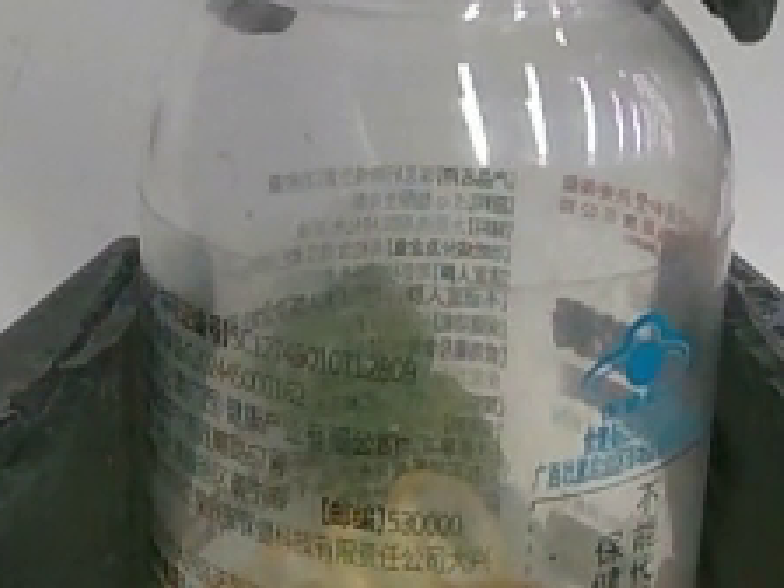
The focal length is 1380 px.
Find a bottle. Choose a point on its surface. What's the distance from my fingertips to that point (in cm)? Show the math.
Where the fingertips would meet: at (432, 271), depth: about 14.9 cm
Bottle: at (442, 197), depth: about 9.7 cm
Ahead = object depth - fingertip depth = 9.7 - 14.9 = -5.2 cm
Right of the fingertips: about 0.1 cm
Down from the fingertips: about -1.1 cm
Total distance = sqrt(ahead^2 + right^2 + down^2) = sqrt((-5.2)^2 + 0.1^2 + (-1.1)^2) = 5.3 cm
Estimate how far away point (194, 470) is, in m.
0.107
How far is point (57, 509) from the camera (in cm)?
9.6
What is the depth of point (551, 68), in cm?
10.0
